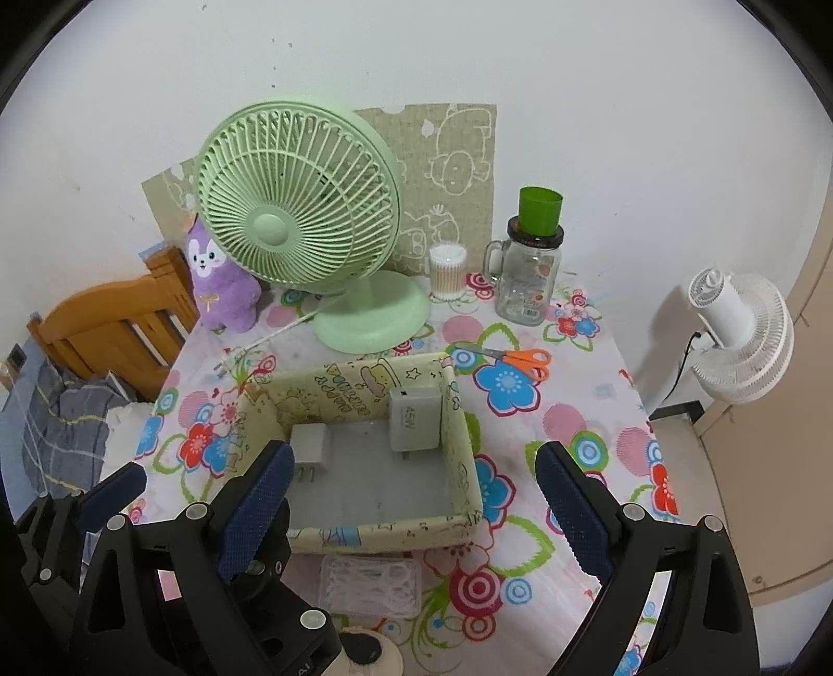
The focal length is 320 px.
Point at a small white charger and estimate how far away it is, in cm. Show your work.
Pixel: (415, 407)
Endpoints: (415, 387), (416, 450)
Size in pixels = sqrt((416 - 415)^2 + (450 - 387)^2) = 63 px
Physical size ≈ 6.0 cm
Depth = focal length * physical size / size in pixels = 320 * 6.0 / 63 = 30.5 cm
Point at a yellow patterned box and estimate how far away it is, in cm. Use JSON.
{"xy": [351, 390], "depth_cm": 30.3}
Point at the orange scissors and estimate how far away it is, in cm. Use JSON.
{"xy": [530, 362], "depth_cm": 39.3}
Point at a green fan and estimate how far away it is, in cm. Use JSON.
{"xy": [299, 186], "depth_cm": 21.1}
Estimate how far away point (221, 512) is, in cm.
6.8
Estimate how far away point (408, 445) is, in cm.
29.4
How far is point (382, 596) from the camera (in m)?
0.216
